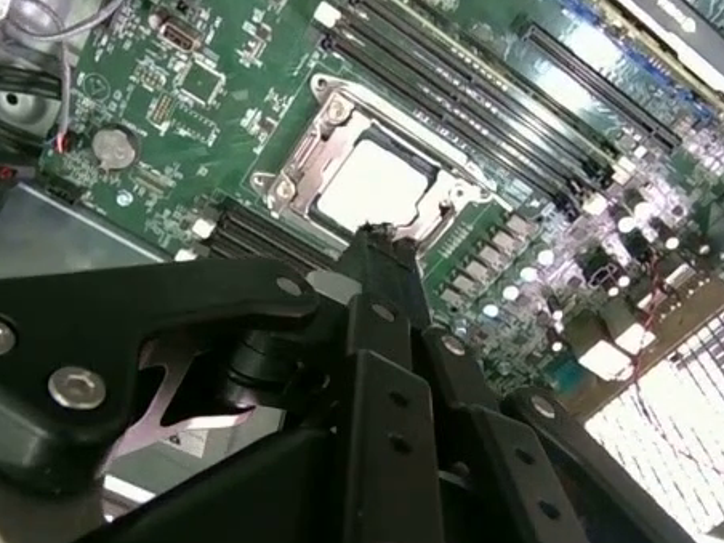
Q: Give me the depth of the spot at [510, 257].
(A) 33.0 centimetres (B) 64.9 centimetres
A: (A)
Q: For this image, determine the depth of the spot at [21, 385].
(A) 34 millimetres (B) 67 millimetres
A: (B)
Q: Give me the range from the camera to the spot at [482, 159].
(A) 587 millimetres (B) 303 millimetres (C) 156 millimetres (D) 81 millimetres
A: (B)
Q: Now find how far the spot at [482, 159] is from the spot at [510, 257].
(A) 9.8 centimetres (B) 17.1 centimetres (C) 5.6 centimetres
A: (C)
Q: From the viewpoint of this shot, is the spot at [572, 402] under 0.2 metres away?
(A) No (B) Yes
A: (A)
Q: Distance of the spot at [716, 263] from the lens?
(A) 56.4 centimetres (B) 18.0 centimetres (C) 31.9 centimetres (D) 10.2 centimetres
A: (C)
